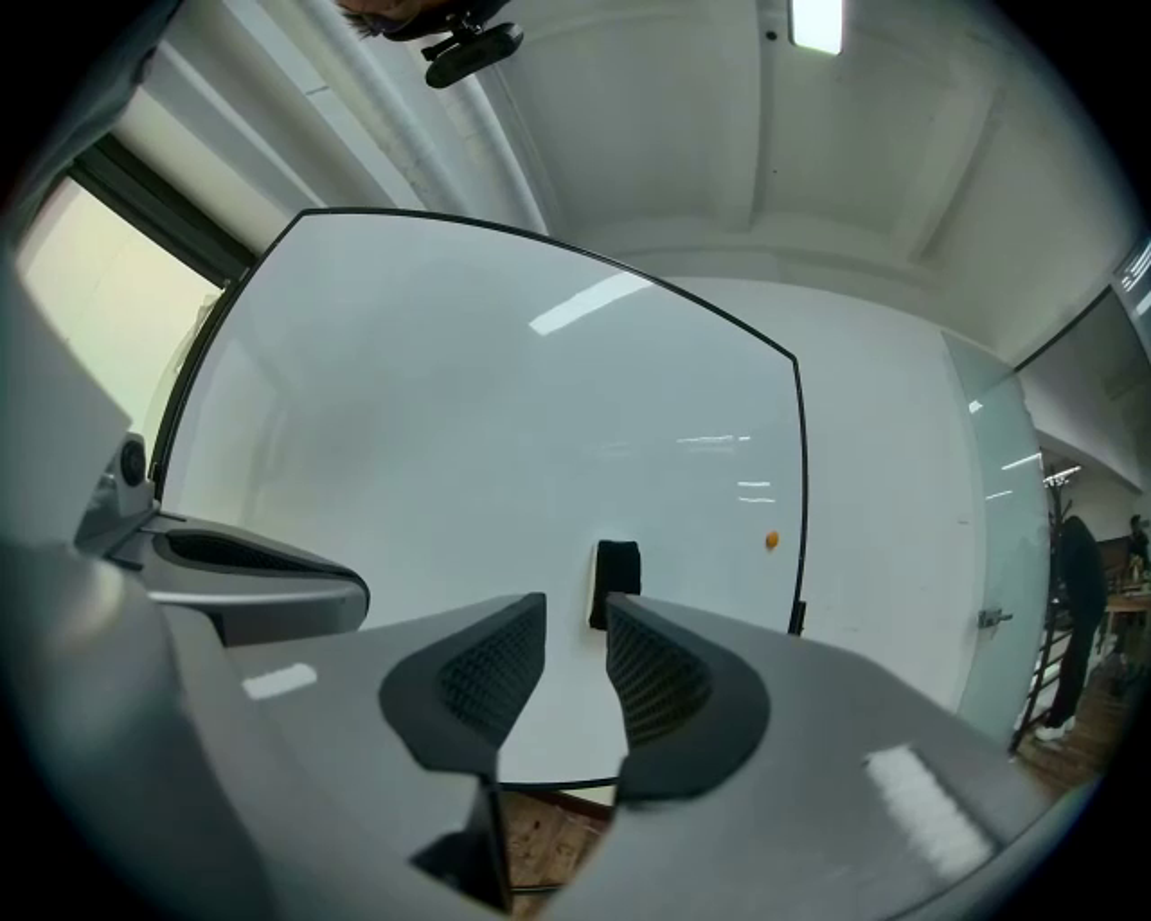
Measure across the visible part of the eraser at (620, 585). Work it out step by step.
True span ≈ 6.1 cm
Edge pixels: (590, 585), (641, 585)
Span in the image = 641 − 590 = 51 px
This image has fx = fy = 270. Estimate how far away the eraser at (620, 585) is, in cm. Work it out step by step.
Distance = focal length × true span / span in the image = 270 × 6.1 / 51 = 32.3 cm
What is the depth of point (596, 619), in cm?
29.6
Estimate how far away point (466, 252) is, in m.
0.373
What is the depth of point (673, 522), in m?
0.389
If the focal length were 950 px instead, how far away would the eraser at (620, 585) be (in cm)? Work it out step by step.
Distance = focal length × true span / span in the image = 950 × 6.1 / 51 = 113.6 cm
